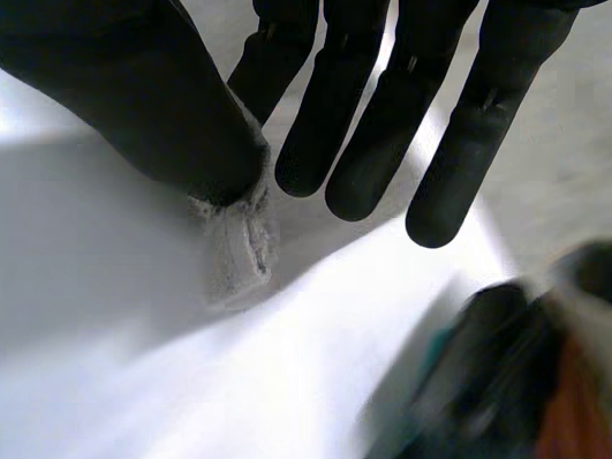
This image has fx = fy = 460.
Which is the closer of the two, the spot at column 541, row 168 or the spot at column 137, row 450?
The spot at column 137, row 450.
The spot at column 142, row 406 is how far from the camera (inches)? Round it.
6 inches.
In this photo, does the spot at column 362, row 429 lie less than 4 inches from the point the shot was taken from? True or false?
False.
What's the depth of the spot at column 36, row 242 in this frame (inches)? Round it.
6 inches.
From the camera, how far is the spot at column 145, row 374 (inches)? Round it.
7 inches.
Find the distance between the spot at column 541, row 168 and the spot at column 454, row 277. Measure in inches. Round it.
9 inches.
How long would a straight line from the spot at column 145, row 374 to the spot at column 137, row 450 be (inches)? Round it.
1 inch.
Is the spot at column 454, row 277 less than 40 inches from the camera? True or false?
True.
